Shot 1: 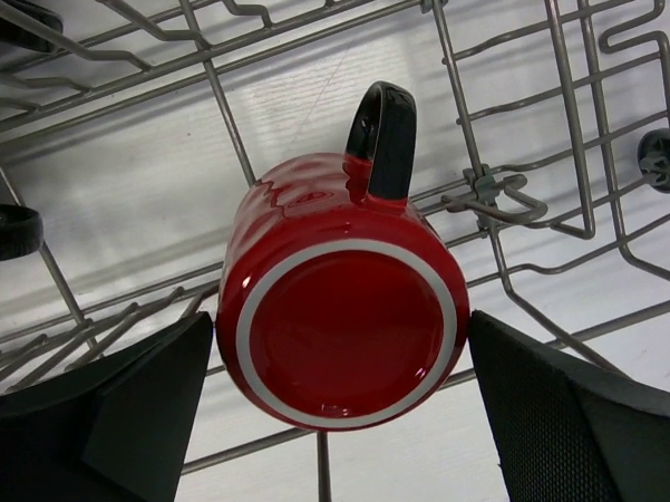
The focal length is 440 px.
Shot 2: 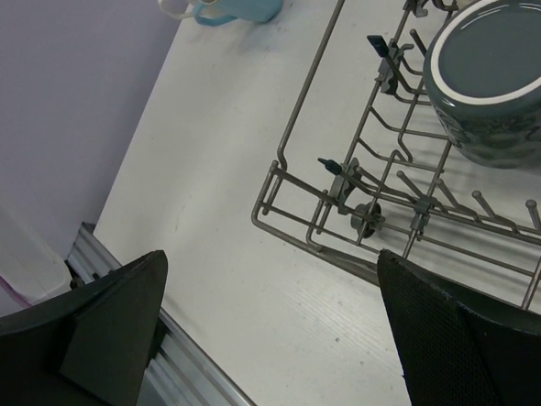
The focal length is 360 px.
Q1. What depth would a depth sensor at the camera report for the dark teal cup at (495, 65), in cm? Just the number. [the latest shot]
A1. 20.0

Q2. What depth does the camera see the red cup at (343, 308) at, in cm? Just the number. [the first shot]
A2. 13.4

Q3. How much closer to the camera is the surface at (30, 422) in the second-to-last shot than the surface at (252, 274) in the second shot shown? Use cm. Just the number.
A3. 38.4

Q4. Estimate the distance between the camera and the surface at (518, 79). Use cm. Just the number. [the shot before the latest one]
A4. 24.9

